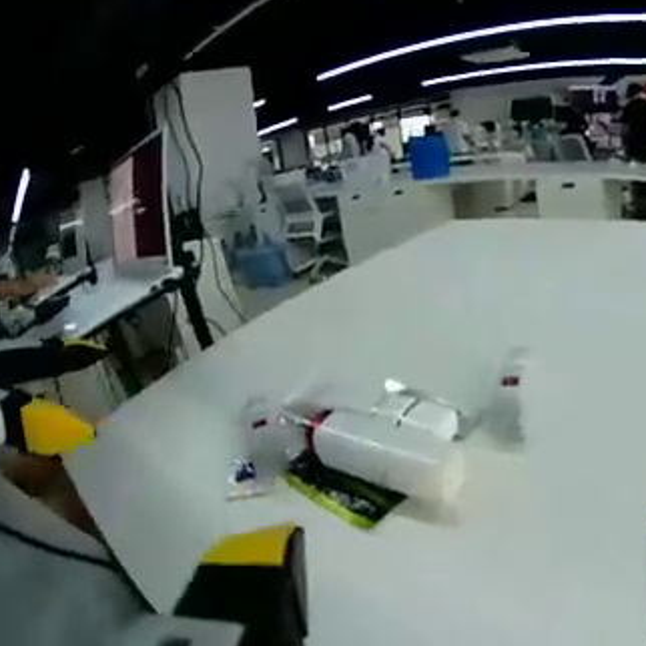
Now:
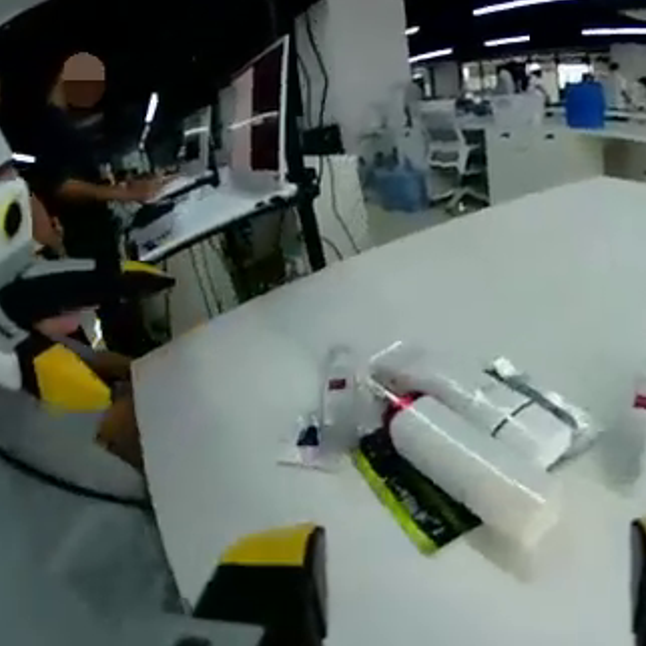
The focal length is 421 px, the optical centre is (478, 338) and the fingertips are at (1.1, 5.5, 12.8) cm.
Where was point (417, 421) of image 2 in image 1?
[332, 435]
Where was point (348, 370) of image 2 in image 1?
[266, 412]
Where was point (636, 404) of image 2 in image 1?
[504, 383]
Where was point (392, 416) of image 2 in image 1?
[311, 435]
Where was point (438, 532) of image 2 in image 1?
[372, 512]
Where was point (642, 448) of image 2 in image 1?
[518, 415]
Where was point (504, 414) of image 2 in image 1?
[397, 415]
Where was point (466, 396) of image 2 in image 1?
[365, 411]
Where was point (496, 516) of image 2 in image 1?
[417, 486]
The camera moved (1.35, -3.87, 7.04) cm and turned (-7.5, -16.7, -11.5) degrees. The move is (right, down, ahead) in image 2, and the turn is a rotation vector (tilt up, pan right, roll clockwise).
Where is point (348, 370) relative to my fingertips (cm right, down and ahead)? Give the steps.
Match in image 1: (266, 412)
Lens distortion: too large to triangulate
Depth by eye ≈ 34.5 cm
Right of the camera ≈ -11.1 cm
Down from the camera ≈ 2.7 cm
From the fingertips = (right, down, depth) - fingertips = (-11.1, 2.7, 34.5) - (1.1, 5.5, 12.8) = (-12.2, -2.8, 21.7) cm
If I closed now, would that point be between the fingertips? no
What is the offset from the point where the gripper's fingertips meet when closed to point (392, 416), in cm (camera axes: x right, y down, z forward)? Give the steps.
Match in image 1: (311, 435)
Lens distortion: significant, but it mostly cancels in the depth
Without the rotation = (311, 435) rotated by (7.5, 16.7, 11.5) degrees = (434, 353)
Shift in y = 353 - 416 = -63 px
Pixels from centre = 353 - 338 = 15 px
Depth = (focal length * move down - pixels from centre * move ahead) / shift = (421 * (-3.87) - 15 * 7.04) / (-63) = (-1629.27 - 105.6) / (-63) = -1734.87 / (-63) = 27.5 cm
Right of the camera ≈ -5.8 cm
Down from the camera ≈ 5.3 cm
From the fingertips = (right, down, depth) - fingertips = (-5.8, 5.3, 27.5) - (1.1, 5.5, 12.8) = (-6.9, -0.2, 14.7) cm
If I closed now, would that point be between the fingertips? no
